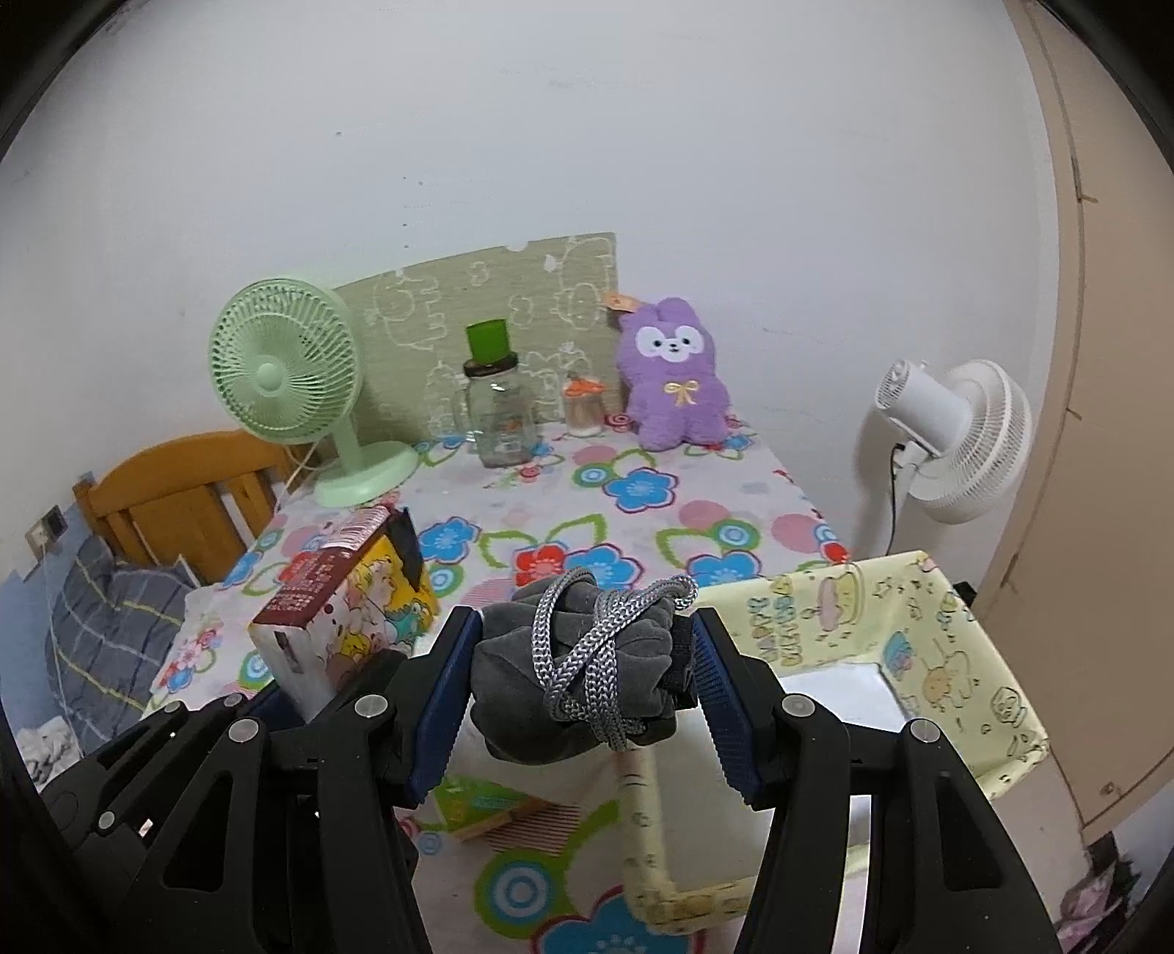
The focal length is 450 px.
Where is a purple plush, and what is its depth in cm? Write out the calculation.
Location: (679, 398)
Endpoints: (628, 384), (715, 366)
Size in the image = √((715 - 628)² + (384 - 366)²) = 89 px
Real size ≈ 11.9 cm
Depth = focal length · real size / size in the image = 450 · 11.9 / 89 = 60.2 cm
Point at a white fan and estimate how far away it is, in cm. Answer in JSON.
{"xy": [968, 422], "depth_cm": 50.5}
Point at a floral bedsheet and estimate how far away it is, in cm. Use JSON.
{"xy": [715, 514], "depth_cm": 44.3}
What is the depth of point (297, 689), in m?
0.10
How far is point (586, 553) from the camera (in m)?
0.42
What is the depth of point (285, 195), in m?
0.47
